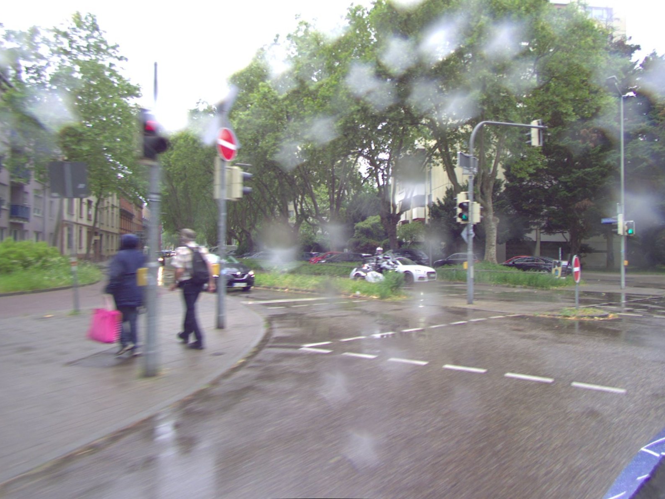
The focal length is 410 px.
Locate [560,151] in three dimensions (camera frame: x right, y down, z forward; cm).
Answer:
(1720, -717, 3152)

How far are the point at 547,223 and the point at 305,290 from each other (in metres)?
31.5

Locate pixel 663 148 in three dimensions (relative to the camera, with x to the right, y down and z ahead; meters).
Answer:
(22.53, -6.63, 28.50)

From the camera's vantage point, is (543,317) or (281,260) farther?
(281,260)

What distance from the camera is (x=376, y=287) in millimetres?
13477

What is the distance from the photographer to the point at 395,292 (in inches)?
540

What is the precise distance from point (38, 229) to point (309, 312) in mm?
33898

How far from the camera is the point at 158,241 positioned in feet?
16.0

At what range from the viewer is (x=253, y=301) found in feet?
37.5

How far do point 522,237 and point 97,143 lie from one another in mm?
35803

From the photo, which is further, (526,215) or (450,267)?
(526,215)

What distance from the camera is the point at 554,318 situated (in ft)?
29.9

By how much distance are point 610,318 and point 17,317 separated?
42.6 feet

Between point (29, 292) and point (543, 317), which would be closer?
point (543, 317)

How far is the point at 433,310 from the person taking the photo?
1002cm

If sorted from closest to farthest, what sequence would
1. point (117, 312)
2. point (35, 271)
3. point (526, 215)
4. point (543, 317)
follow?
point (117, 312)
point (543, 317)
point (35, 271)
point (526, 215)

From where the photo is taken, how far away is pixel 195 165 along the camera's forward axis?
44958 mm

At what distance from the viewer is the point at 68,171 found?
8.67 meters

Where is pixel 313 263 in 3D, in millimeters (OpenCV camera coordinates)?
(-1447, 1007, 30636)

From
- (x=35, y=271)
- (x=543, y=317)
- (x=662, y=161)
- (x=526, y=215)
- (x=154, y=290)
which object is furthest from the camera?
(x=526, y=215)

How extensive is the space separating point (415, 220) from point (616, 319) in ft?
129

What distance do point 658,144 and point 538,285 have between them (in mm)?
18113

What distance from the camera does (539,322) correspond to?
8543 millimetres
